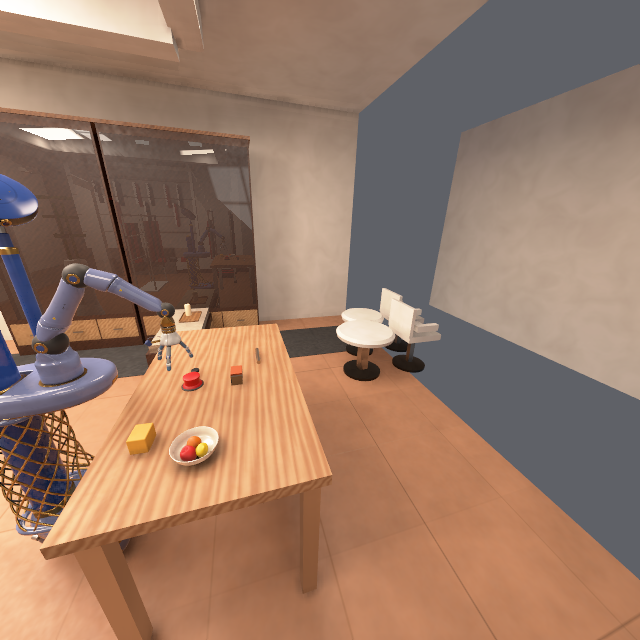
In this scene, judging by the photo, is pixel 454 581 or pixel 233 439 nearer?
pixel 233 439

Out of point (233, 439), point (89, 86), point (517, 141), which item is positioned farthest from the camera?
point (517, 141)

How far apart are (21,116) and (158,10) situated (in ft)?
6.19

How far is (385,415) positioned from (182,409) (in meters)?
1.79

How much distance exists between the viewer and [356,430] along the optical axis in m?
2.22

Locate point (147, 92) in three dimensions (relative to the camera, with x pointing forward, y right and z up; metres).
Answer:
(3.112, -2.082, 2.746)

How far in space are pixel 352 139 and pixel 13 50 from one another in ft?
12.51

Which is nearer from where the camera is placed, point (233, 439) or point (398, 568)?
point (233, 439)

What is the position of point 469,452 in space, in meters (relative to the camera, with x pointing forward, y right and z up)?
(2.037, 1.181, -1.046)

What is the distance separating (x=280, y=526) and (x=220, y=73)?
4287mm

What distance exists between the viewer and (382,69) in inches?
106.91

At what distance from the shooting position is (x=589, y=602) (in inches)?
48.75

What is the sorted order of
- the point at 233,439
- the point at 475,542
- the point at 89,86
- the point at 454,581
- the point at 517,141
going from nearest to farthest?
the point at 233,439 < the point at 454,581 < the point at 475,542 < the point at 89,86 < the point at 517,141

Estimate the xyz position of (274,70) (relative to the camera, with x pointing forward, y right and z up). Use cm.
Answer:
(279.4, -49.3, 270.3)

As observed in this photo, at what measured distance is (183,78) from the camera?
301.2 cm

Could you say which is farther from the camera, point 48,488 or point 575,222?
point 575,222

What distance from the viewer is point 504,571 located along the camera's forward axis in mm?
1340

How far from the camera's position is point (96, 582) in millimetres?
853

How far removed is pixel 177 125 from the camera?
10.816ft

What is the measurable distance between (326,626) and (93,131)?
4.72 meters

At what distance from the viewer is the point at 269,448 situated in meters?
1.03

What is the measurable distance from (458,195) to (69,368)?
5738 mm

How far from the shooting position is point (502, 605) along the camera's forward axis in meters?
1.22
